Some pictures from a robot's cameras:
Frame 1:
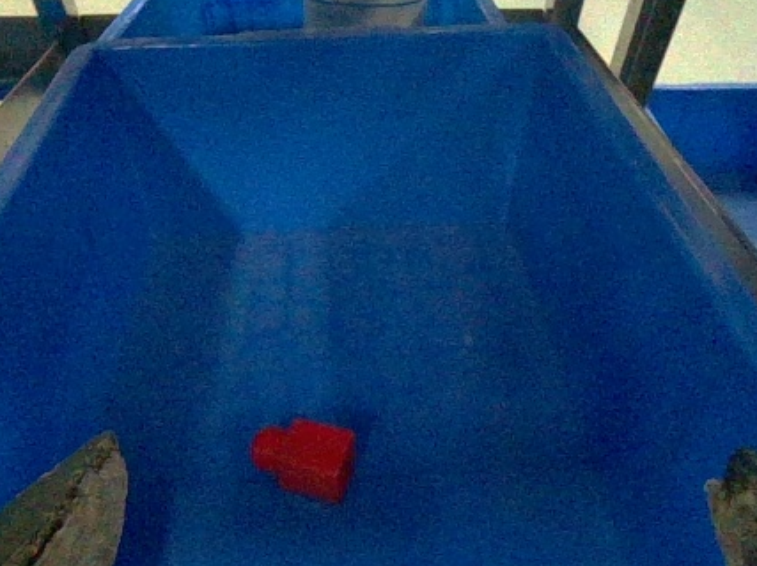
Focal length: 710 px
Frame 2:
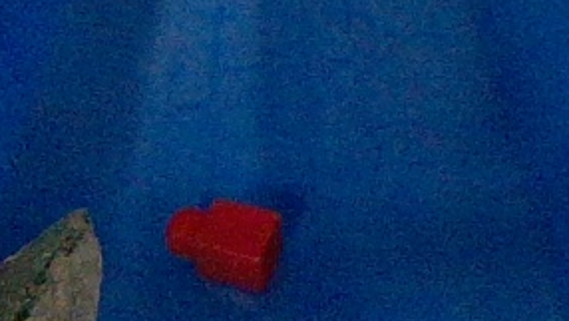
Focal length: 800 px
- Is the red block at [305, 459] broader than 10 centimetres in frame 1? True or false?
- false
